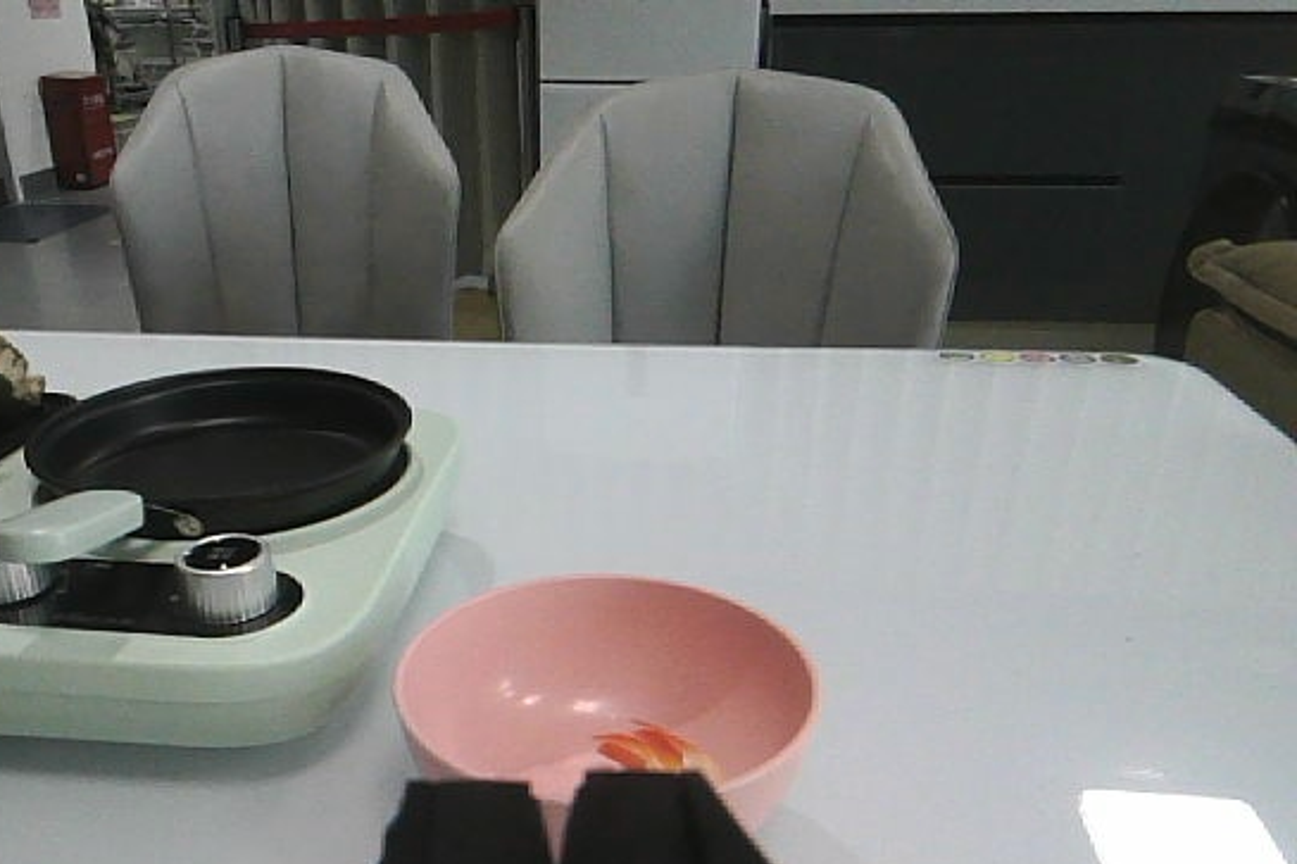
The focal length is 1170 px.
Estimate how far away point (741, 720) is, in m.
0.396
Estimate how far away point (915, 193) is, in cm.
116.6
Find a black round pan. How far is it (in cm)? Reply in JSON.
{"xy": [246, 451], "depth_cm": 55.5}
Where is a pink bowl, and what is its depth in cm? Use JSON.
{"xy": [548, 679], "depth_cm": 42.2}
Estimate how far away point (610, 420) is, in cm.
75.0
